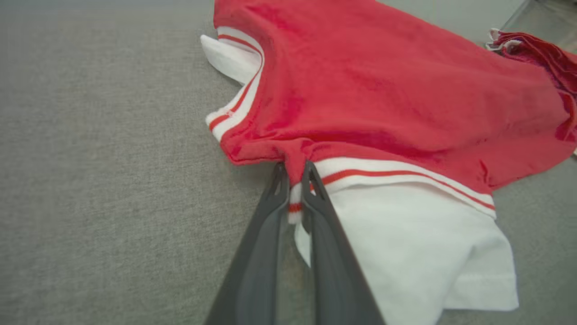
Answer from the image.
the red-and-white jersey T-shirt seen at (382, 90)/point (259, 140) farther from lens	red-and-white jersey T-shirt seen at (382, 90)
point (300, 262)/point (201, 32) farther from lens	point (201, 32)
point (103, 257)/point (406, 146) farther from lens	point (406, 146)
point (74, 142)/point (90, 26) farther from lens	point (90, 26)
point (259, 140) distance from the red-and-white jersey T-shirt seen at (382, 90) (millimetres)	111
